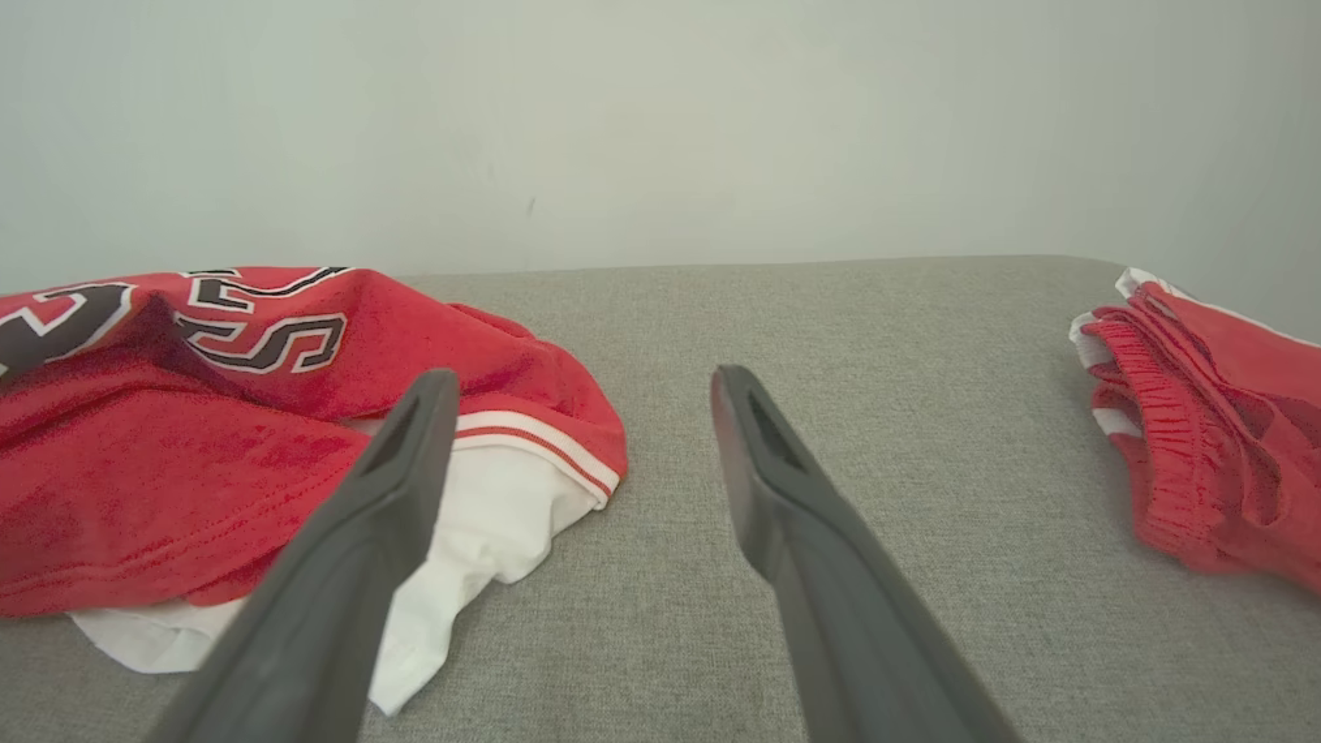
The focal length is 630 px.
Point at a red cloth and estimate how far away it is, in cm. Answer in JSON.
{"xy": [76, 455], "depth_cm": 20.0}
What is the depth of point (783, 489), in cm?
8.4
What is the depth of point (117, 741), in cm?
19.1
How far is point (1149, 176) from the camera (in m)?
0.528
